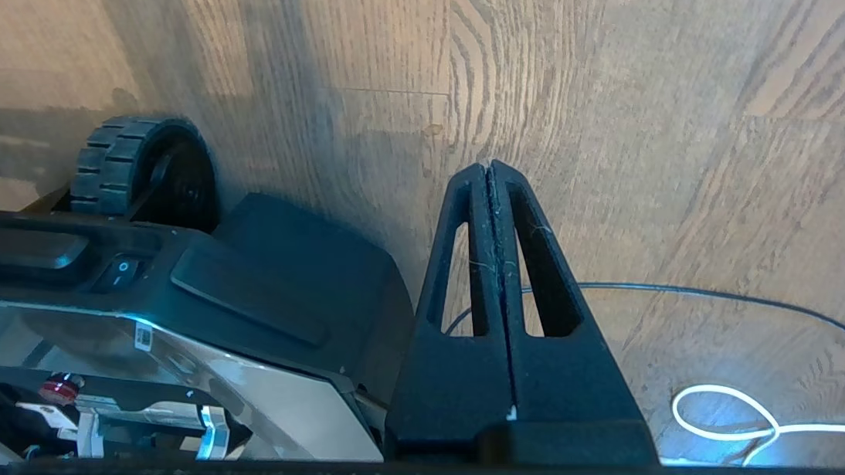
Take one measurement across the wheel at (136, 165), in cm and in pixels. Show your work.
True size ≈ 12.4 cm
Opposite edges: (78, 158), (213, 176)
Size in the image = √((213 - 78)² + (176 - 158)²) = 136 px
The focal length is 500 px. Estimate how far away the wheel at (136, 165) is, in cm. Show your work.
Distance = focal length × true size / size in the image = 500 × 12.4 / 136 = 45.6 cm
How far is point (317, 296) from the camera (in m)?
0.436
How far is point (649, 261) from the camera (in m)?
0.553
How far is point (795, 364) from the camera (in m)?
0.654
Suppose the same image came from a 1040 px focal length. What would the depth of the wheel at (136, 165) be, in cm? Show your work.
Distance = focal length × true size / size in the image = 1040 × 12.4 / 136 = 94.8 cm
